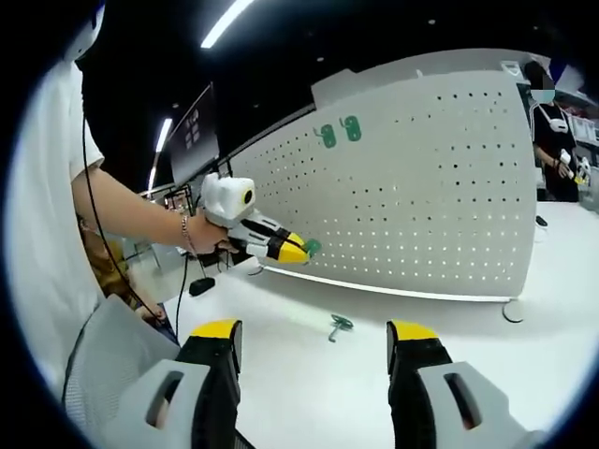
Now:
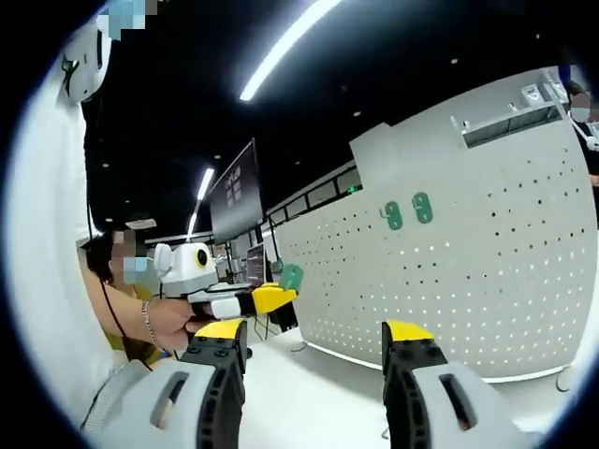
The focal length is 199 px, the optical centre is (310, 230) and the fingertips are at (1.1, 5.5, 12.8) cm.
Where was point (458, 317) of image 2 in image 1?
[405, 240]
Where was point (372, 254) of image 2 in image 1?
[311, 172]
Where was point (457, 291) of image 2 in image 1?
[401, 215]
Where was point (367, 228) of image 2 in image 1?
[305, 149]
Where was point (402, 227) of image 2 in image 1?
[336, 145]
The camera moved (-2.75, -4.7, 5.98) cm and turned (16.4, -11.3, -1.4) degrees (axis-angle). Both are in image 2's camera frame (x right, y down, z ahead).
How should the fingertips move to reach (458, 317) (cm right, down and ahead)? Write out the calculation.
In image 1: (405, 240)
Lens distortion: too large to triangulate
Estimated depth ≈ 21.5 cm
Right of the camera ≈ 22.1 cm
Down from the camera ≈ 13.1 cm
Offset = (right, down, depth) - fingertips = (22.1, 13.1, 21.5) - (1.1, 5.5, 12.8) = (21.0, 7.6, 8.7) cm
Between the fingers? no
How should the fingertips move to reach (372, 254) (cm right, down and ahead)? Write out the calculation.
In image 1: (311, 172)
Lens distortion: too large to triangulate
Estimated depth ≈ 33.3 cm
Right of the camera ≈ 10.8 cm
Down from the camera ≈ 4.3 cm
Offset = (right, down, depth) - fingertips = (10.8, 4.3, 33.3) - (1.1, 5.5, 12.8) = (9.7, -1.2, 20.5) cm
Between the fingers? no
